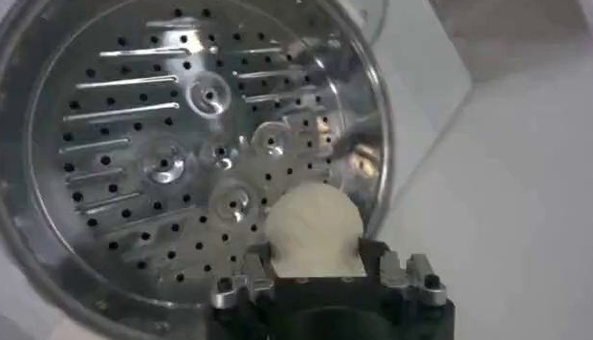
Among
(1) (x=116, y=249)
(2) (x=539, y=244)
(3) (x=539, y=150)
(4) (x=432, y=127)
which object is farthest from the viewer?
(4) (x=432, y=127)

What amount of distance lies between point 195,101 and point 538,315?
0.394 metres

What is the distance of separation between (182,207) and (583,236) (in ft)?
1.377

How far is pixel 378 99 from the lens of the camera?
28.7cm

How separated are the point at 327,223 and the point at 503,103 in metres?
0.570

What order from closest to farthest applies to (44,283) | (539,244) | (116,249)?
(44,283)
(116,249)
(539,244)

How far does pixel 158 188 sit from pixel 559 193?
18.35 inches

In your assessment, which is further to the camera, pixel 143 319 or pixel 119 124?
pixel 119 124

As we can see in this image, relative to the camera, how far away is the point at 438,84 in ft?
2.091

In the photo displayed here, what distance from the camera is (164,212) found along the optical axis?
27.1 centimetres

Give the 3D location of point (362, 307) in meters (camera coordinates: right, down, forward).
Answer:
(0.025, 0.051, 0.115)

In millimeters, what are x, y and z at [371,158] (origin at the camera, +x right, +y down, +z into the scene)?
(74, -12, 305)

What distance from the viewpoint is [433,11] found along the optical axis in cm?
63.4

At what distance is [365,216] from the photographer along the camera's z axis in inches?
11.43

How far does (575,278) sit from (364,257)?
0.277 metres

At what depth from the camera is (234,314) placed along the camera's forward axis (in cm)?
11.6

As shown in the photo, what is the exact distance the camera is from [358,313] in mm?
109

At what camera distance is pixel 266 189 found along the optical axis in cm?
31.1

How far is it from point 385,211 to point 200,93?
0.658 ft

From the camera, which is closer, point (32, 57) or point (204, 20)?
point (32, 57)

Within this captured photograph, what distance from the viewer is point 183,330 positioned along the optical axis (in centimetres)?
22.6

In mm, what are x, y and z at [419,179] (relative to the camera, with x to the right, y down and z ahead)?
(235, 18, 591)

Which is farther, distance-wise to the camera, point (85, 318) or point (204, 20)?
point (204, 20)
